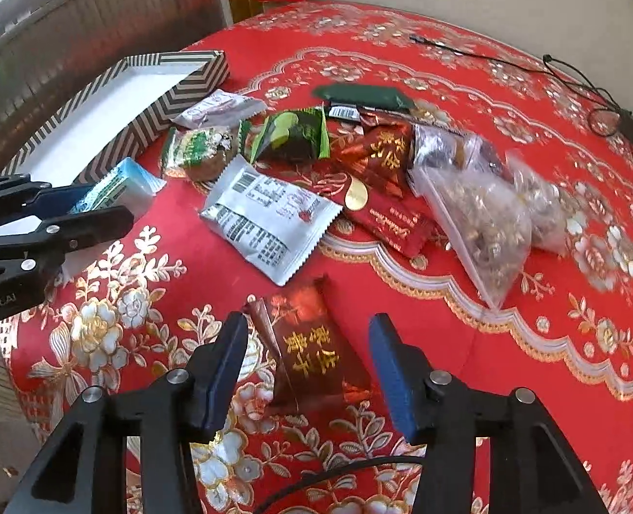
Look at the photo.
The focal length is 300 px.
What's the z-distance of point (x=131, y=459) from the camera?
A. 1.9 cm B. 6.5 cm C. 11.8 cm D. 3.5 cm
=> C. 11.8 cm
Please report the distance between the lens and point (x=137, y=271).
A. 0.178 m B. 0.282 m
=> A. 0.178 m
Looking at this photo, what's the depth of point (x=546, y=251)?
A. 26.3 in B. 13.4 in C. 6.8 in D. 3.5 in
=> C. 6.8 in
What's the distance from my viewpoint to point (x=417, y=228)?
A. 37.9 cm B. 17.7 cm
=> B. 17.7 cm
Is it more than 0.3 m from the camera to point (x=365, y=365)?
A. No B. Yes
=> A. No
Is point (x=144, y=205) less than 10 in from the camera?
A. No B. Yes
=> B. Yes
